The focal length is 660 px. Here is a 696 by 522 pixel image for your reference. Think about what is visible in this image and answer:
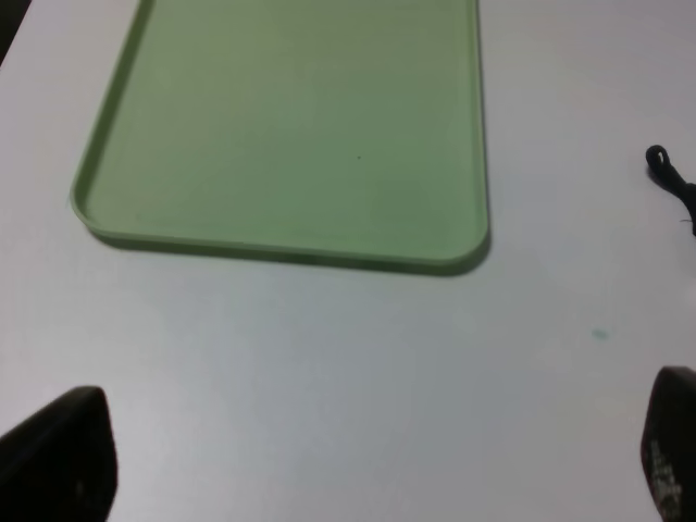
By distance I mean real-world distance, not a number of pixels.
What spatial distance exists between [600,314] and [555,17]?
0.279 meters

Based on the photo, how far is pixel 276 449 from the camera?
0.359 metres

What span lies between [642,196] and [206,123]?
0.311 m

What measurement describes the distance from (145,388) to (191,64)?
25.8 cm

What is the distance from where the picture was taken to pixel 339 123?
48.2 cm

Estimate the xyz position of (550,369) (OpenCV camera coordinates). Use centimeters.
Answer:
(12.0, 6.6, 39.0)

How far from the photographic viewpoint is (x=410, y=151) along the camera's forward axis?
18.55 inches

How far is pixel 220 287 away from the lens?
410 mm

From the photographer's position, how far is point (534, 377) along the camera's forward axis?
0.387 meters

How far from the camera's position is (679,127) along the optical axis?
49.9 cm

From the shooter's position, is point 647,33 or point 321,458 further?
point 647,33

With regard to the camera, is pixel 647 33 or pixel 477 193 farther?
pixel 647 33

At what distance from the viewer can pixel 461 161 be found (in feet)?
1.537

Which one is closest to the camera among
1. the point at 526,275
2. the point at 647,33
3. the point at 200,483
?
the point at 200,483

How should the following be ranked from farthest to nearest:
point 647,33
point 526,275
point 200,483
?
point 647,33, point 526,275, point 200,483

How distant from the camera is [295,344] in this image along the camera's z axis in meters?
0.392

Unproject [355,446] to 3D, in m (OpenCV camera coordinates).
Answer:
(0.005, 0.103, 0.362)

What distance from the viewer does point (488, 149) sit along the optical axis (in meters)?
0.479

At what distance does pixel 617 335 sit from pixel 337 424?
0.179m

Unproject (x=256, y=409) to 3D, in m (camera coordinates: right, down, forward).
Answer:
(-0.050, 0.085, 0.370)

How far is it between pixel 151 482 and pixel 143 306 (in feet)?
0.344

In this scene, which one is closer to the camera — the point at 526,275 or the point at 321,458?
the point at 321,458

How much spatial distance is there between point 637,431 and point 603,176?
18.3 cm
